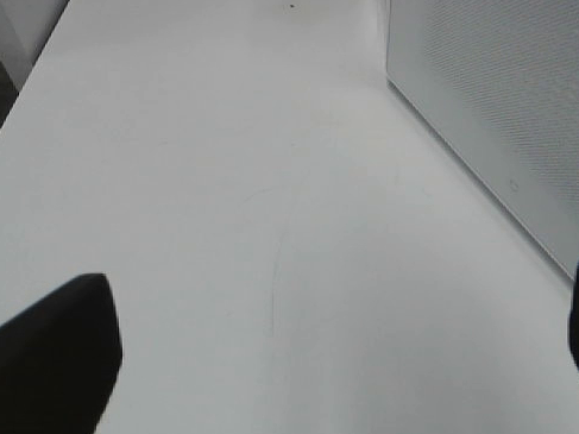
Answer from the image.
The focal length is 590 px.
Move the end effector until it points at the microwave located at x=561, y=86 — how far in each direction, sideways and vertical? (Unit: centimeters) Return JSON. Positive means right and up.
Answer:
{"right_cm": 12.7, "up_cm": 0.2}
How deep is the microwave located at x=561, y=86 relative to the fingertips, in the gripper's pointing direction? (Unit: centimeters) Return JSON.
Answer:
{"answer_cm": 23.3}
